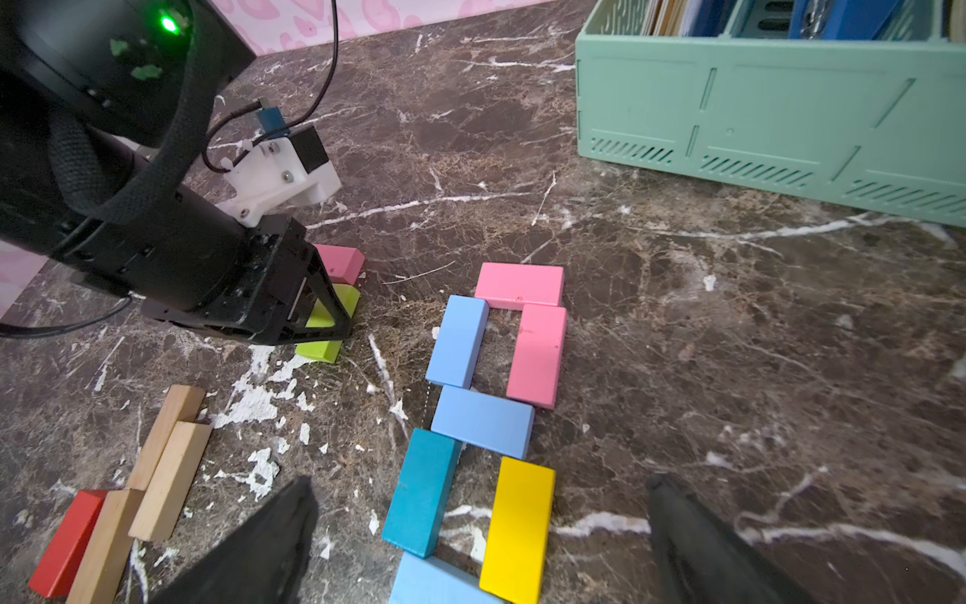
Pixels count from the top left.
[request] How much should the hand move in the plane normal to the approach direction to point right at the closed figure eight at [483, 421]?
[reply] 0.2 centimetres to the right; 6.6 centimetres down
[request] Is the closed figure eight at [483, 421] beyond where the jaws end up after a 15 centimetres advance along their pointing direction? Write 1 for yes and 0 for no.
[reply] 0
